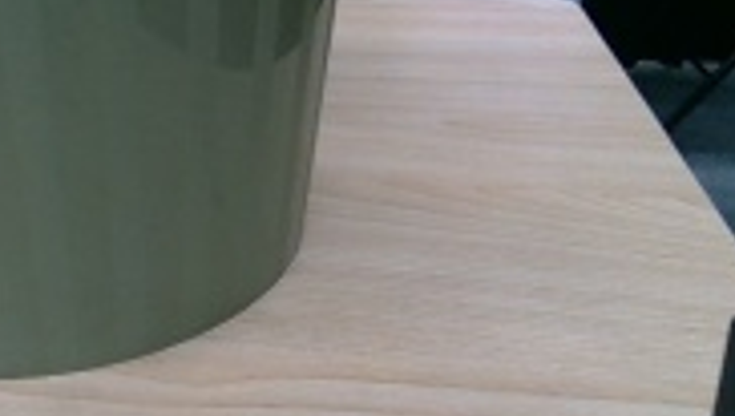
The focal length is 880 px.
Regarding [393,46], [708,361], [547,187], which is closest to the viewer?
[708,361]

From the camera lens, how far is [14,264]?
7.07 inches

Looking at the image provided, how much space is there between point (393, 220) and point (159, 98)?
0.390 ft

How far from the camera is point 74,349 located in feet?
0.648

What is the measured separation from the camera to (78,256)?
0.185 metres

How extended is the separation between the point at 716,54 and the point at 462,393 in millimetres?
2360

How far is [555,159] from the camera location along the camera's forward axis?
329 millimetres

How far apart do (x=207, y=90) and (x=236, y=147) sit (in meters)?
0.019

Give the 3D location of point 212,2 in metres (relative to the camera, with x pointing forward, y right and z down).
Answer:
(0.174, -0.031, -0.041)

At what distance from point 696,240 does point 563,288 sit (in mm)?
54

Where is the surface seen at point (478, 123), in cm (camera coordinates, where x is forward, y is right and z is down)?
(35.2, 4.0, -3.2)

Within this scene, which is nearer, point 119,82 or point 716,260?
point 119,82

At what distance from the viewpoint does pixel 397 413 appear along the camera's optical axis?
0.660 feet

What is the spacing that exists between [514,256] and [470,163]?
0.200 feet

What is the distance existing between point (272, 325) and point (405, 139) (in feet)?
0.418

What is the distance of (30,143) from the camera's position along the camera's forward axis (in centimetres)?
16.6

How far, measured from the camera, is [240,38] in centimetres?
18.4

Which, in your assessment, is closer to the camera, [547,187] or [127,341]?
[127,341]

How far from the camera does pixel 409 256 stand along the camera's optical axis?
0.262 m

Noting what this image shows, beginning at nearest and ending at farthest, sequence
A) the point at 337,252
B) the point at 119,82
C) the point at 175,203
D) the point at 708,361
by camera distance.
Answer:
the point at 119,82
the point at 175,203
the point at 708,361
the point at 337,252

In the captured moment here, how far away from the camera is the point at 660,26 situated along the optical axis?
7.687 ft

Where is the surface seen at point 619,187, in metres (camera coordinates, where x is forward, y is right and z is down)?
(0.311, 0.080, -0.006)
